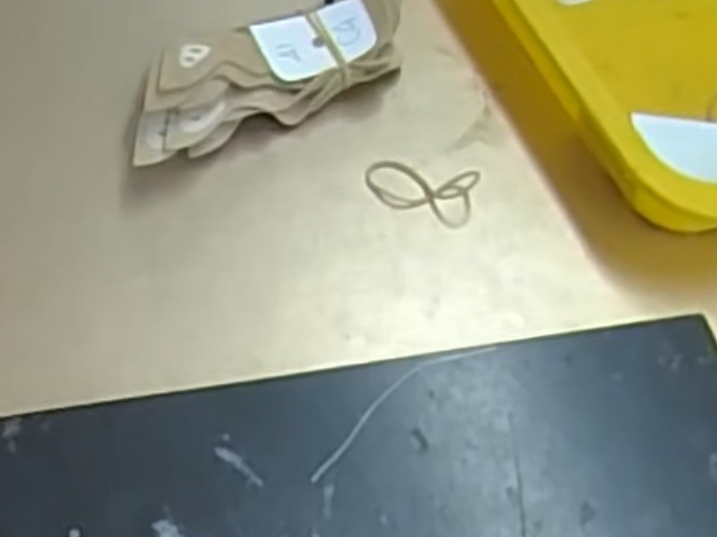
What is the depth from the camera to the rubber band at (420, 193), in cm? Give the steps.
Edges: (364, 173), (476, 186)
Real span across the view ≈ 4.9 cm
Apparent span = √((476 - 364)² + (186 - 173)²) = 113 px
Focal length ≈ 1080 px
Distance = focal length · real span / apparent span = 1080 · 4.9 / 113 = 46.8 cm
